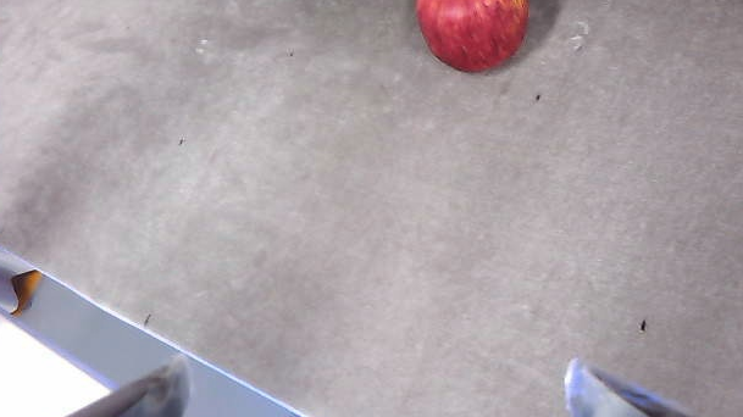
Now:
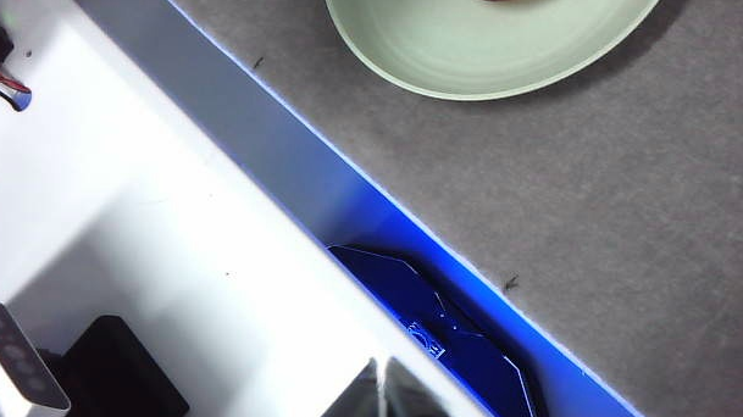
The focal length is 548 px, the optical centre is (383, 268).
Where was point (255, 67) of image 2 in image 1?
[146, 324]
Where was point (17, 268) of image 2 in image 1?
out of view
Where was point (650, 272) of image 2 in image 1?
[488, 402]
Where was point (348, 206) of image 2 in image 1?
hidden
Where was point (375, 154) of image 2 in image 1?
[252, 366]
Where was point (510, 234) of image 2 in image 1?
[373, 403]
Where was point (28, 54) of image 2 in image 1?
out of view
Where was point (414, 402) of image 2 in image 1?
on the gripper
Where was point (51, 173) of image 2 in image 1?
out of view
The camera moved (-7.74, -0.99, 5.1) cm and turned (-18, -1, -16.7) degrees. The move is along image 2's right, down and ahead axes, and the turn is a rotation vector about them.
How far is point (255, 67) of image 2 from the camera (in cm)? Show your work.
In image 1: (146, 324)
Lens distortion: small
With the camera's turn undone = (146, 324) rotated by (18, 1, 16.7) degrees = (168, 80)
Shift in x = 168 - 255 = -87 px
Pixels from centre = 168 - 383 = -215 px
Depth = (focal length * move right - pixels from centre * move ahead) / shift = (548 * (-7.74) - (-215) * 5.1) / (-87) = (-4241.52 - (-1096.5)) / (-87) = -3145.02 / (-87) = 36.1 cm
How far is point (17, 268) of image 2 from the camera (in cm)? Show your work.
In image 1: out of view, so can't triangulate
Estimated depth: about 41.2 cm
